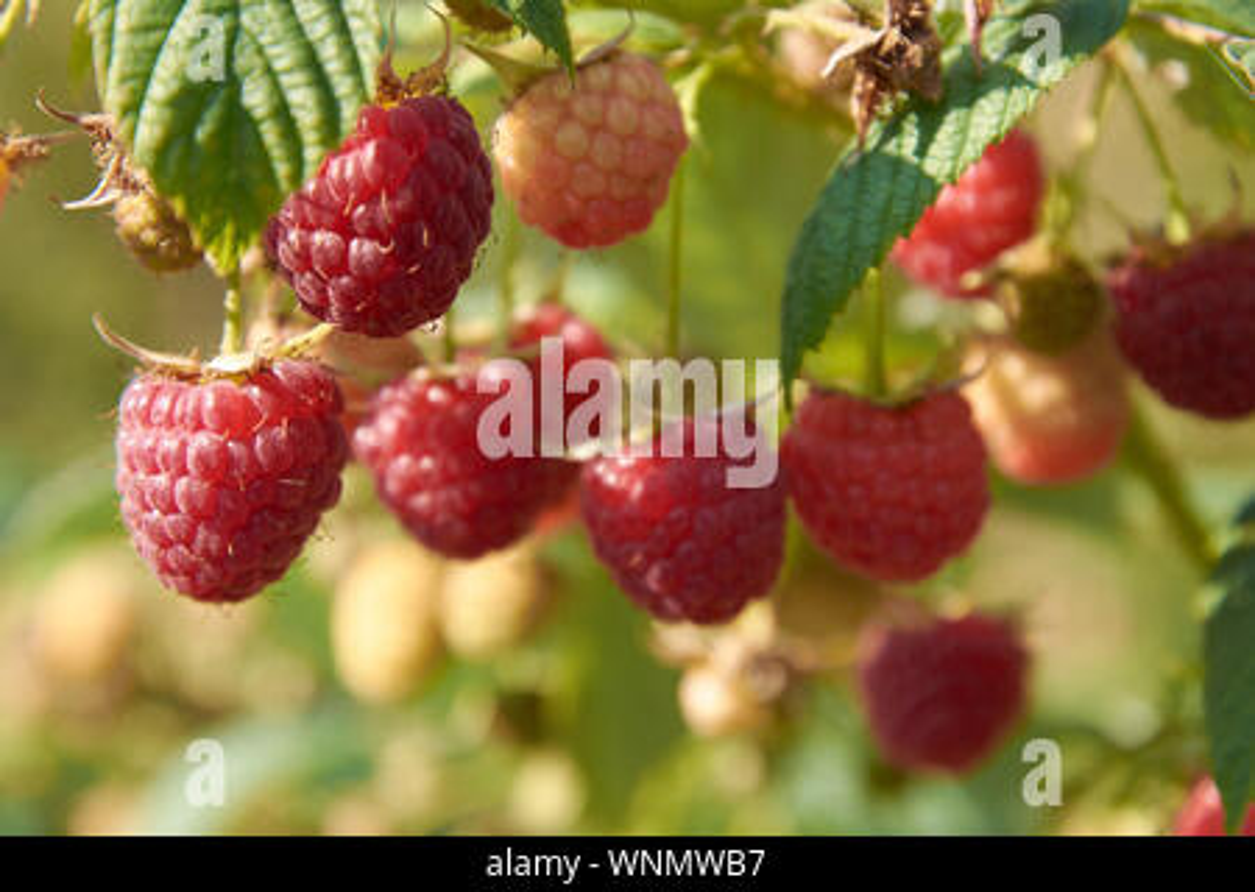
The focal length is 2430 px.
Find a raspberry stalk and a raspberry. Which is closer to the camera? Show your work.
Raspberry stalk: pixel (1161, 163), depth ≈ 25.4 cm
Raspberry: pixel (227, 475), depth ≈ 21.7 cm
Depths: 21.7 < 25.4
Closer to the camera: raspberry
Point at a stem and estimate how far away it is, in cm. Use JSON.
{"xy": [676, 268], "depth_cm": 24.2}
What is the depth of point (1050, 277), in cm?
25.5
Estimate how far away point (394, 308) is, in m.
0.206
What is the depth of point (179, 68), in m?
0.197
